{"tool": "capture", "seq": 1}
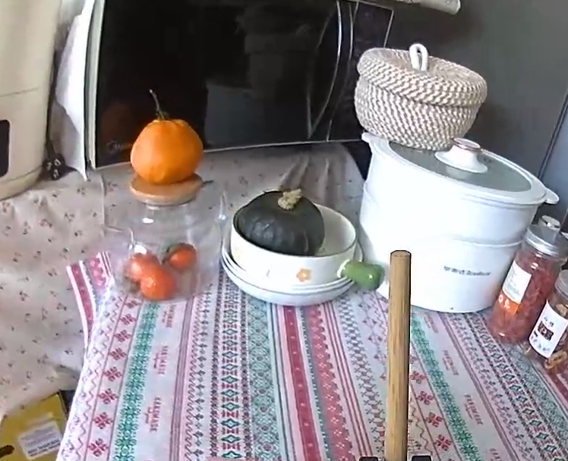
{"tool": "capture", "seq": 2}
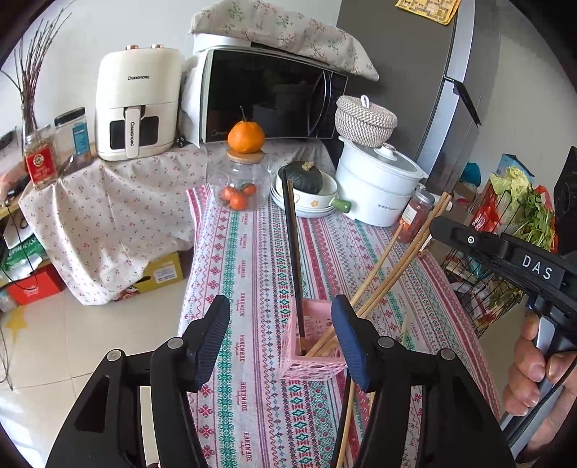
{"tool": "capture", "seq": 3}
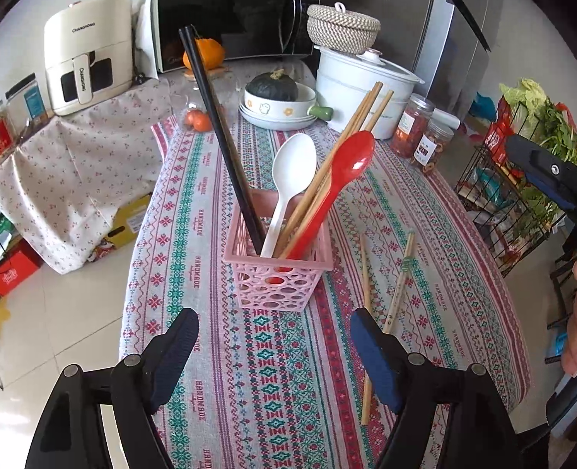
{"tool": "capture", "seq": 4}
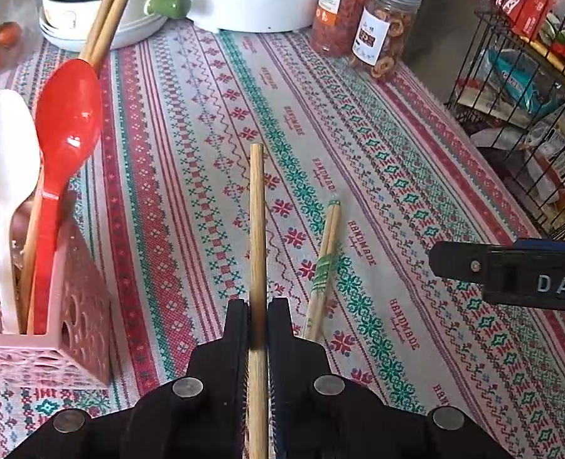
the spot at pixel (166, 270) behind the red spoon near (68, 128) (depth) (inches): 5.3
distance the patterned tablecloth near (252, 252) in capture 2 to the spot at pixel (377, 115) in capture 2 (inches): 16.8
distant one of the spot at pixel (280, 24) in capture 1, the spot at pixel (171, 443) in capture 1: spot at pixel (280, 24) in capture 1
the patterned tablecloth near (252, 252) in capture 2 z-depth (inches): 16.4
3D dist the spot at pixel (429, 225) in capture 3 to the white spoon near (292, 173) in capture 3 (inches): 11.3
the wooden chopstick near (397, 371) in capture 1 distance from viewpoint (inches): 4.7
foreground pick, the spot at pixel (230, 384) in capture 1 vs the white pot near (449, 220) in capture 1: spot at pixel (230, 384) in capture 1
